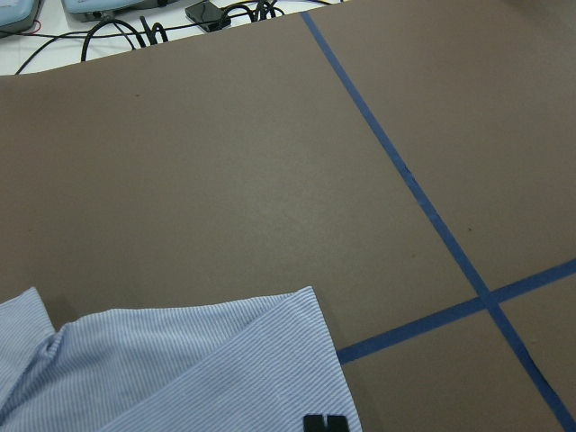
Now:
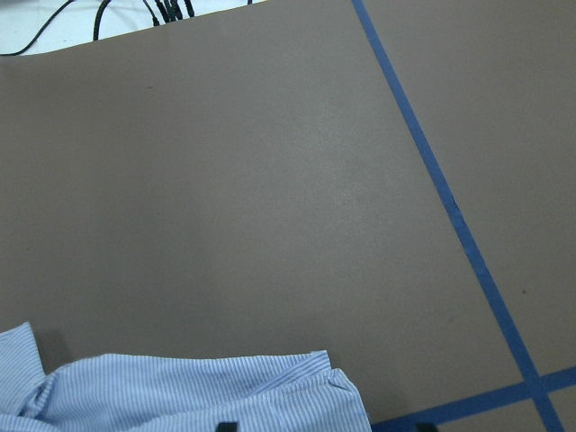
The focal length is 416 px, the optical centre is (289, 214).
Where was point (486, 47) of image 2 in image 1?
[419, 54]
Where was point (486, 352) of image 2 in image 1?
[444, 277]
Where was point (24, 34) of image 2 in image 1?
[7, 70]
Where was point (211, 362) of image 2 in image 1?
[210, 305]
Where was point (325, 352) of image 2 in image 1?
[310, 287]
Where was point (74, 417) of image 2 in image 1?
[84, 364]
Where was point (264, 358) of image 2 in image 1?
[257, 298]
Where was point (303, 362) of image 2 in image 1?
[292, 296]
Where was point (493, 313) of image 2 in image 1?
[447, 248]
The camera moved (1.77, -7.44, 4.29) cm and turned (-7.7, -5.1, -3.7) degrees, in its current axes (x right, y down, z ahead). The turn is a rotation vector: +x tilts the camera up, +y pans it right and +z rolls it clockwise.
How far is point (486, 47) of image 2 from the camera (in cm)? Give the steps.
In image 1: (419, 54)
Lens distortion: small
Corrected for the turn = (419, 54) rotated by (7.7, 5.1, 3.7) degrees = (484, -10)
Parallax in y = -10 − 47 = -57 px
Pixels from centre = -10 − 214 = -224 px
Depth = (focal length × move down − pixels from centre × move ahead) ÷ parallax = (416 × (-7.44) − (-224) × 4.29) ÷ (-57) = (-3095.04 − (-960.96)) ÷ (-57) = -2134.08 ÷ (-57) = 37.4 cm
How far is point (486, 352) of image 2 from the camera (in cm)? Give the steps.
In image 1: (444, 277)
Lens distortion: small
Corrected for the turn = (444, 277) rotated by (7.7, 5.1, 3.7) degrees = (483, 233)
Parallax in y = 233 − 352 = -119 px
Pixels from centre = 233 − 214 = 19 px
Depth = (focal length × move down − pixels from centre × move ahead) ÷ parallax = (416 × (-7.44) − 19 × 4.29) ÷ (-119) = (-3095.04 − 81.51) ÷ (-119) = -3176.55 ÷ (-119) = 26.7 cm
